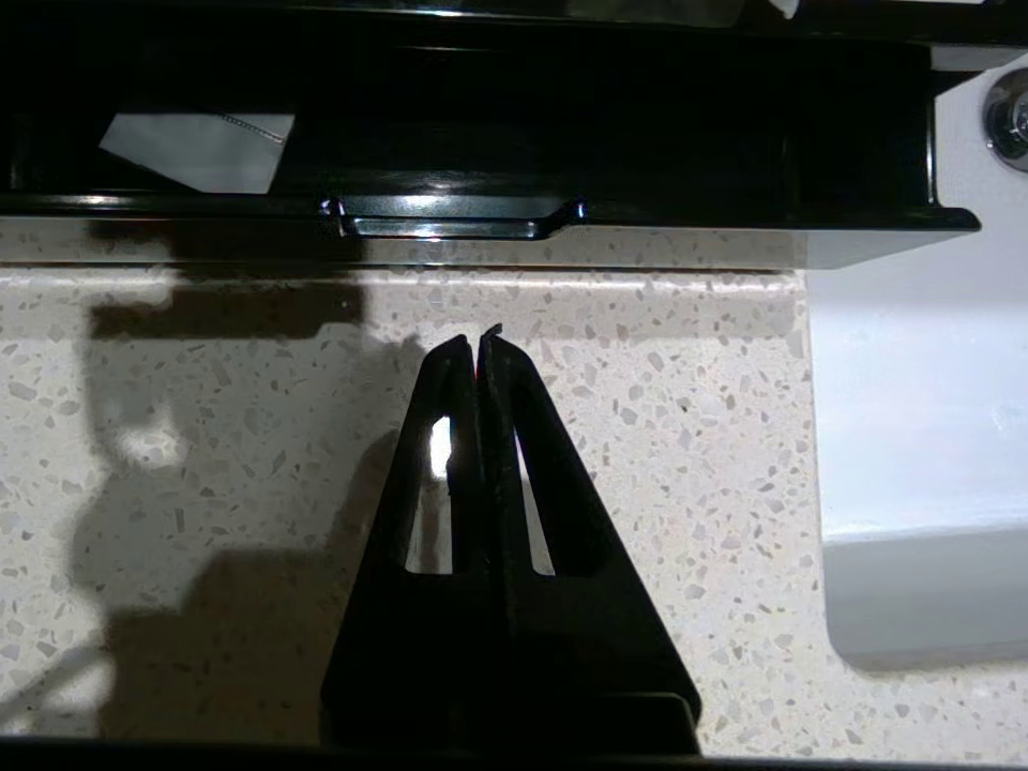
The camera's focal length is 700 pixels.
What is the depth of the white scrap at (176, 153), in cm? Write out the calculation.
Real span ~ 3.9 cm
Edges: (111, 153), (282, 153)
Apparent span = 282 - 111 = 171 px
Distance = focal length * real span / apparent span = 700 * 3.9 / 171 = 16.0 cm
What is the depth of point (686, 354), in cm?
19.0
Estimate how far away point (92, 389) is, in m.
0.174
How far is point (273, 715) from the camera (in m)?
0.174
